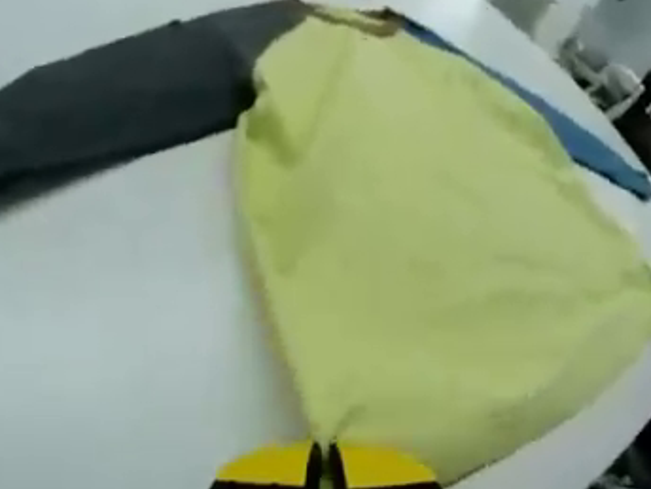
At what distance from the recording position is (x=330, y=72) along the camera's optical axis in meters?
0.290

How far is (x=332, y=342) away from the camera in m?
0.161

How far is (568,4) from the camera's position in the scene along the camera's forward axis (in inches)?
116.67

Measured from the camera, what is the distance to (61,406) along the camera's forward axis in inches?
4.62

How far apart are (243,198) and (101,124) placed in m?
0.098

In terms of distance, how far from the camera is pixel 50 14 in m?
0.258

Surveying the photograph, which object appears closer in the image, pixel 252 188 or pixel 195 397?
pixel 195 397

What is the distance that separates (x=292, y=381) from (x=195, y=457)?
49mm

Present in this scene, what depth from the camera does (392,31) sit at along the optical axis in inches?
15.23

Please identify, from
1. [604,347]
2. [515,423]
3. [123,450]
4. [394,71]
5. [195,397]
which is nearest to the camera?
[123,450]

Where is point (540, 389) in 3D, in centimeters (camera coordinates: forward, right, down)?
(17.7, 11.2, 7.3)

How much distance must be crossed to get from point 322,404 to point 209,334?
0.053 meters

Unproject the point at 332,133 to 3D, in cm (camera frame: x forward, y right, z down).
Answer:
(24.4, 0.4, -6.9)

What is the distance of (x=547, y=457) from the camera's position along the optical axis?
0.168 m

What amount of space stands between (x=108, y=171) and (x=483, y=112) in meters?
0.318

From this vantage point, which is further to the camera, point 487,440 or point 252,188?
point 252,188

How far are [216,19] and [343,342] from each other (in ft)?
0.966

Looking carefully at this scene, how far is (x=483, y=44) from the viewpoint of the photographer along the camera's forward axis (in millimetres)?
515

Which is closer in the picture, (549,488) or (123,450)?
(123,450)

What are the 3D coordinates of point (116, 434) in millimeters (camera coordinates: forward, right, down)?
(120, -76, 68)

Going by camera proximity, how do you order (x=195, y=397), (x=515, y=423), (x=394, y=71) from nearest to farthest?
1. (x=195, y=397)
2. (x=515, y=423)
3. (x=394, y=71)

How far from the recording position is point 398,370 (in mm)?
159

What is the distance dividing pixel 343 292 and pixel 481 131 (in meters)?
0.226
